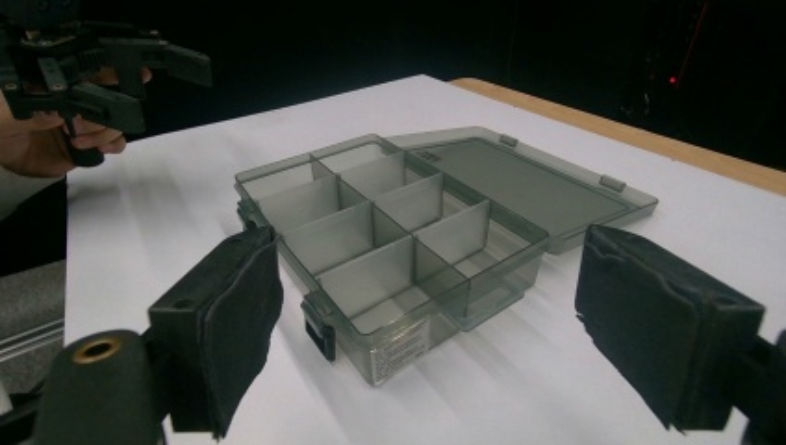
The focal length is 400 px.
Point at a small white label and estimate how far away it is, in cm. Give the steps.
Location: (397, 355)
Edges: (373, 368), (429, 331)
Apparent size = sqrt((429 - 373)^2 + (368 - 331)^2) = 67 px
Physical size ≈ 3.4 cm
Depth = focal length * physical size / apparent size = 400 * 3.4 / 67 = 20.3 cm
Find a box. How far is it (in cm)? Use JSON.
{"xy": [418, 217], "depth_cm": 30.6}
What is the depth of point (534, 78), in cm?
145.0
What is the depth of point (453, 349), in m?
0.222
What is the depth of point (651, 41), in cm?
149.9
